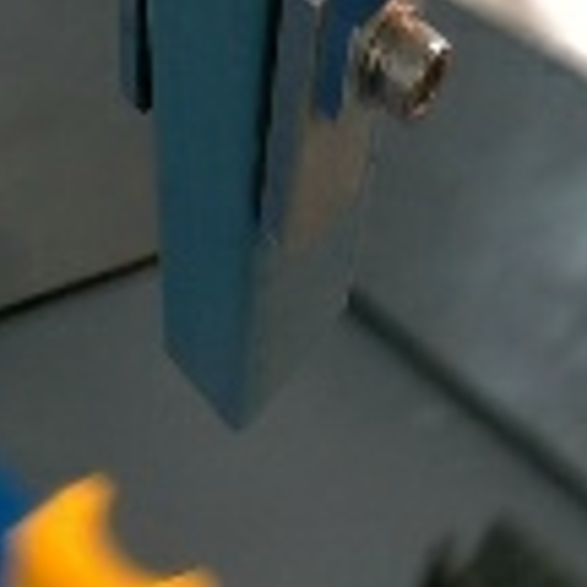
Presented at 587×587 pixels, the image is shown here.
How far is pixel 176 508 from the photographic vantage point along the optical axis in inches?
16.30

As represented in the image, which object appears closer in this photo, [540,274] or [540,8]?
[540,274]

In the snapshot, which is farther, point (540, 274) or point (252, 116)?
point (540, 274)

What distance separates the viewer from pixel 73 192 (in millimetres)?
511

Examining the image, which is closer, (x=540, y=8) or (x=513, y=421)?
(x=513, y=421)

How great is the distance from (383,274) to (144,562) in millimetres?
284

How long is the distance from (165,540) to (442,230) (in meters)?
0.297

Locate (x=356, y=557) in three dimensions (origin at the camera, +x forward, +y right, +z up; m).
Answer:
(0.437, 0.031, -0.100)

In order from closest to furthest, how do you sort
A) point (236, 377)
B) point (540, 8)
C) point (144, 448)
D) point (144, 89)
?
point (144, 89) → point (236, 377) → point (144, 448) → point (540, 8)

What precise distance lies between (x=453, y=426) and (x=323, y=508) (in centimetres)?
13.4

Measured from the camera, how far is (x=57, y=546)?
23.1 cm

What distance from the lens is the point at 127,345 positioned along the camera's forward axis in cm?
49.2

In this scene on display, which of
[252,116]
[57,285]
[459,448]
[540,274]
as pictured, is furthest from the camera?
[540,274]

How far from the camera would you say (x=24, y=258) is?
0.478 meters

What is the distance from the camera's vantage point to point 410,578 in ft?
1.442

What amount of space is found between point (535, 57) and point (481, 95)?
1.74 inches

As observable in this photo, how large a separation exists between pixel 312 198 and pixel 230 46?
25 millimetres

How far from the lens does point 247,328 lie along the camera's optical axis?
16.8cm

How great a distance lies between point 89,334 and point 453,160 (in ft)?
0.942

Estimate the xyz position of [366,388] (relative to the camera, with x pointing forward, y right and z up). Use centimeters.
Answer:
(55.0, 4.5, -4.5)

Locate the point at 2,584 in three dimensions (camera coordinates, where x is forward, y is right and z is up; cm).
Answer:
(28.1, -9.9, -7.5)

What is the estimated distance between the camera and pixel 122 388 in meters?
0.462

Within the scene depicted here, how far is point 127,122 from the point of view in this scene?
1.810 feet
